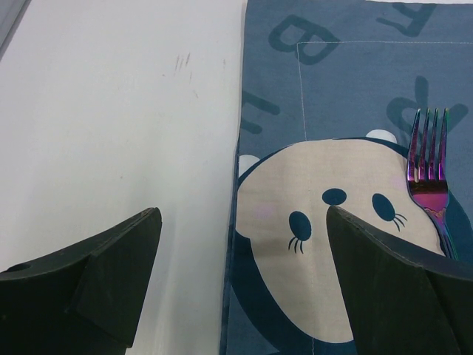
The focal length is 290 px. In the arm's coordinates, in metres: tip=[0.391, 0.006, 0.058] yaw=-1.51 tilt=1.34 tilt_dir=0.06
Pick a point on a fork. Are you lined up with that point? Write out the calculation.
Fork: at (429, 178)
Spot straight below the gripper: (243, 234)
Offset right in the image ≈ 0.126 m
Offset up in the image ≈ 0.038 m
Image right, in the arm's axes = (cos(yaw), sin(yaw)) = (cos(-1.51), sin(-1.51)) = (0.061, -0.998)
Image up, in the arm's axes = (-sin(yaw), cos(yaw)) = (0.998, 0.061)
Move = offset right * image right + offset up * image up = 0.126 * (0.061, -0.998) + 0.038 * (0.998, 0.061) = (0.046, -0.123) m
New position = tip + move = (0.391, 0.006) + (0.046, -0.123) = (0.437, -0.117) m
Distance to move = sqrt(0.046^2 + (-0.123)^2) = 0.131 m
Lined up (within 0.02 m)? 0.131 >= 0.02, so no
